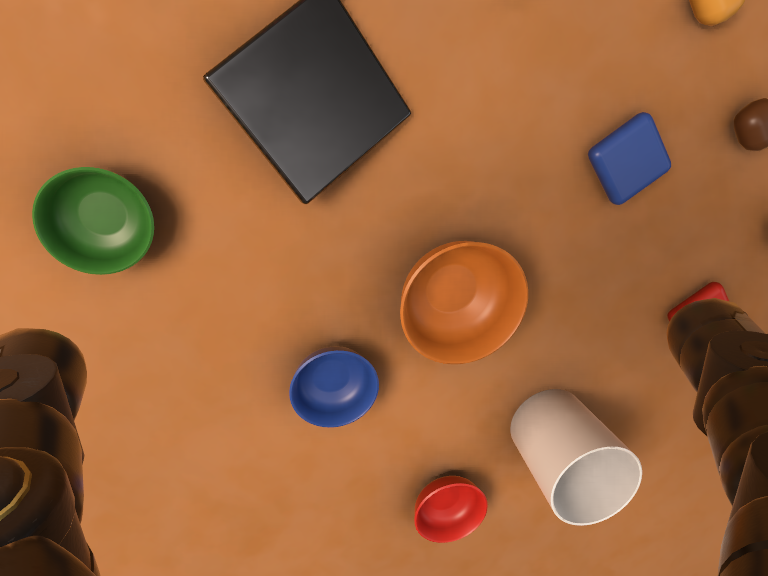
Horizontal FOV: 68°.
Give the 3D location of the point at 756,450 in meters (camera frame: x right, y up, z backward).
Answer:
(0.065, -0.028, -0.100)

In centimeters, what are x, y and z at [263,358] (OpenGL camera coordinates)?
(-9.5, -5.6, -45.2)

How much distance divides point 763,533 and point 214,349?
0.40 meters

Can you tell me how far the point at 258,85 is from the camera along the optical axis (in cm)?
35.0

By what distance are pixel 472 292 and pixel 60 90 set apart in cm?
31.7

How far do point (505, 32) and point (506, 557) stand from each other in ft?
1.67

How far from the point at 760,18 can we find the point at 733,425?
443 mm

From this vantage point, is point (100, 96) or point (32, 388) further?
point (100, 96)

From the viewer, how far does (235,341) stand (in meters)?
0.44

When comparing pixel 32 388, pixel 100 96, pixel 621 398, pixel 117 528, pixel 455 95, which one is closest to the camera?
pixel 32 388

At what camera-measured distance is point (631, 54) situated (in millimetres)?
418

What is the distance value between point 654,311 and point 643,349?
0.128 feet

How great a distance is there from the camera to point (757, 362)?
12.7 cm

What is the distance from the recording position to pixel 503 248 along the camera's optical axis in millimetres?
458

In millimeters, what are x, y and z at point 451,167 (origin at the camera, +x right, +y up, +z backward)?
(50, 89, -423)

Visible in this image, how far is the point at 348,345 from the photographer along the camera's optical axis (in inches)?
18.25

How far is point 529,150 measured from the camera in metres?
0.43

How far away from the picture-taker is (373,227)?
0.43m

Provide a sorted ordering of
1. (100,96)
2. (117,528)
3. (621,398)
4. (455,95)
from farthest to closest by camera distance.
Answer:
(621,398)
(117,528)
(455,95)
(100,96)

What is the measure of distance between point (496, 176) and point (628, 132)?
10.2 cm

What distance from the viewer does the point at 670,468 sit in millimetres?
603

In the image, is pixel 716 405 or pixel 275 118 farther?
pixel 275 118

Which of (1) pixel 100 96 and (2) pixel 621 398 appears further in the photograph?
(2) pixel 621 398
